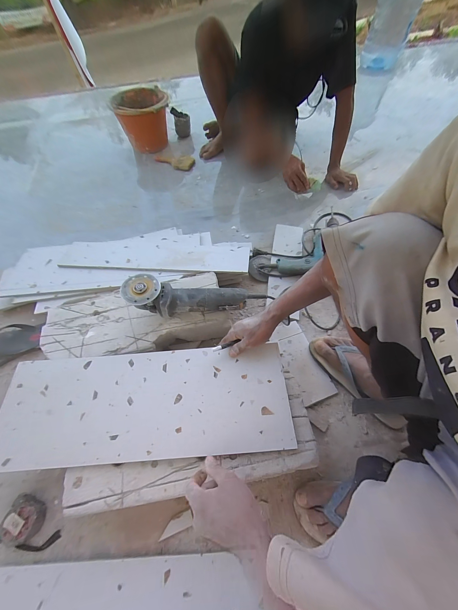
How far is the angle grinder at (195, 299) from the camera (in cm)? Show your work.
Edges: (129, 277), (272, 298)
Physical span ≈ 34.4 cm
Apparent span = √((272 - 129)² + (298 - 277)²) = 145 px
Focal length ≈ 230 px
Depth = focal length · physical span / apparent span = 230 · 34.4 / 145 = 54.6 cm
